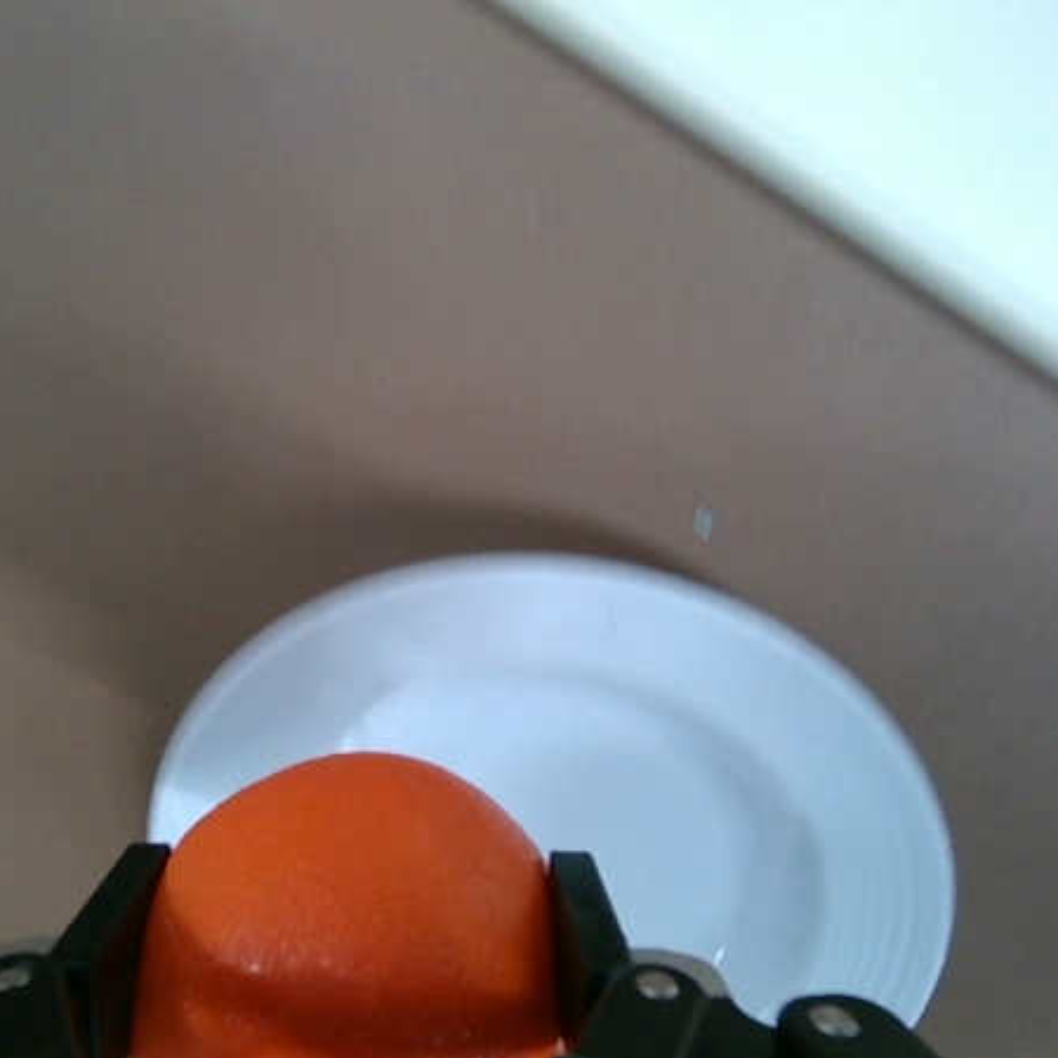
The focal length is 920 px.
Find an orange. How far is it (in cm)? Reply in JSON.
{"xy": [349, 976], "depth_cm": 12.5}
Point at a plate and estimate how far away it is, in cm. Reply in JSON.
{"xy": [653, 724], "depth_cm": 24.8}
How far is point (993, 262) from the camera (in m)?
0.20
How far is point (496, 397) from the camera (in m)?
0.23
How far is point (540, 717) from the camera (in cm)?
25.3
